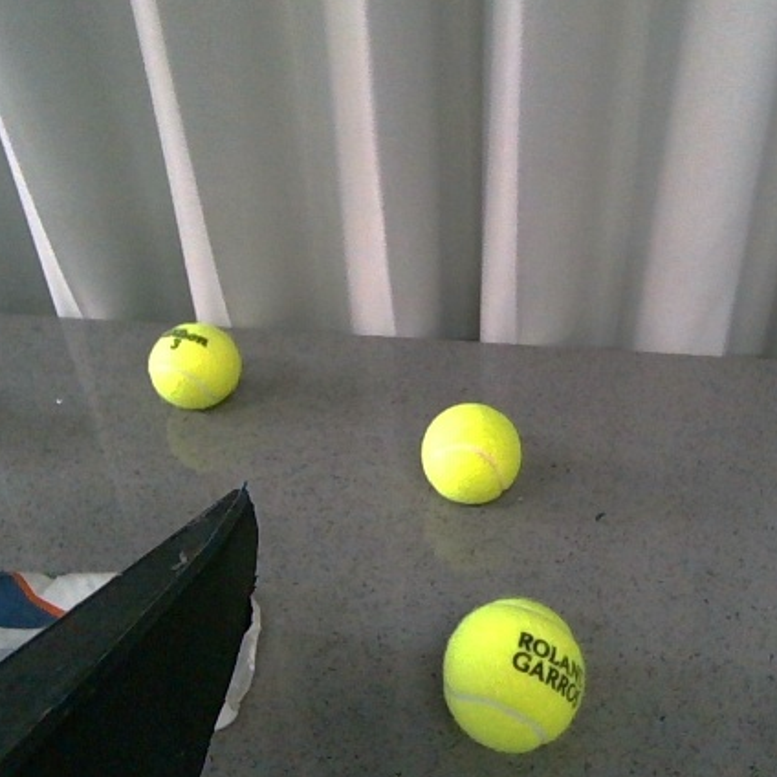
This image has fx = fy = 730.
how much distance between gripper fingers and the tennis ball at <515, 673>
About 26.0cm.
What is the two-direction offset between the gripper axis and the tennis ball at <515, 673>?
0.3cm to the right and 22.1cm down.
